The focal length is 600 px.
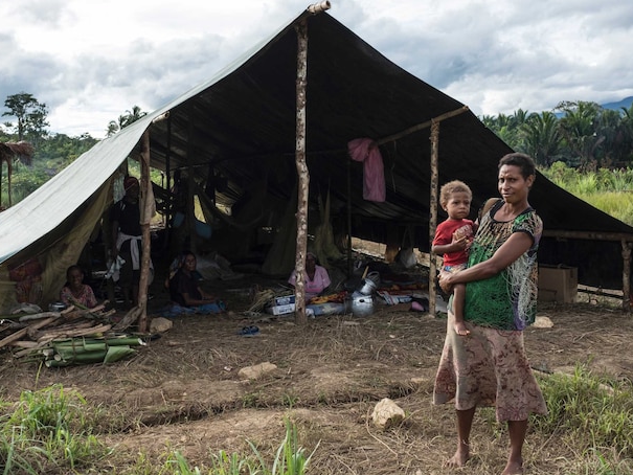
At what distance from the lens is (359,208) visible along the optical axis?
8.65 m

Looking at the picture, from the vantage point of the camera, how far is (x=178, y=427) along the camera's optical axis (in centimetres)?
319

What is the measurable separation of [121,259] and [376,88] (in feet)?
9.67

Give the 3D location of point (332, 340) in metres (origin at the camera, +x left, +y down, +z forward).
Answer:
(-0.12, 0.82, 4.79)

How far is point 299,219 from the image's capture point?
5.25 metres

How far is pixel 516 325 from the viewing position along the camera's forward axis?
2461 mm

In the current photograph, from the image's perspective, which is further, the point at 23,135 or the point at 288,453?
the point at 23,135

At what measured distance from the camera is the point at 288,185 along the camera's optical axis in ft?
28.4

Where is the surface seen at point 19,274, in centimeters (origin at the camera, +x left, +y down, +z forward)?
(257, 32, 513)

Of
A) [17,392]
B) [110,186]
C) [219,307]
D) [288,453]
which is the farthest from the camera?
[219,307]

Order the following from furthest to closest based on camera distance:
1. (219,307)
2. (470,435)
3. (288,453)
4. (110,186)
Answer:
1. (219,307)
2. (110,186)
3. (470,435)
4. (288,453)

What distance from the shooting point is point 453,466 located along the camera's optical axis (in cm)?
272

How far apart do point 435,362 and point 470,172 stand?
2626mm

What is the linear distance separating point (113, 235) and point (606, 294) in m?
5.13

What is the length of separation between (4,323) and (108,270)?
1763mm

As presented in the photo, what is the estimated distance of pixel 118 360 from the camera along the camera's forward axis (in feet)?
13.9

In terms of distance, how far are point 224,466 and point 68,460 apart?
859 millimetres

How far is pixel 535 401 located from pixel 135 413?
2084mm

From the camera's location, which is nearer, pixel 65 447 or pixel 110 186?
pixel 65 447

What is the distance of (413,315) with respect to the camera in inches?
230

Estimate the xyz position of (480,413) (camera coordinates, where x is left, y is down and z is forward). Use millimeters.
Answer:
(-890, 957, 3310)

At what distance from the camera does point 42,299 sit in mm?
5191

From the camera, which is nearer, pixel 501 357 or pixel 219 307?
pixel 501 357
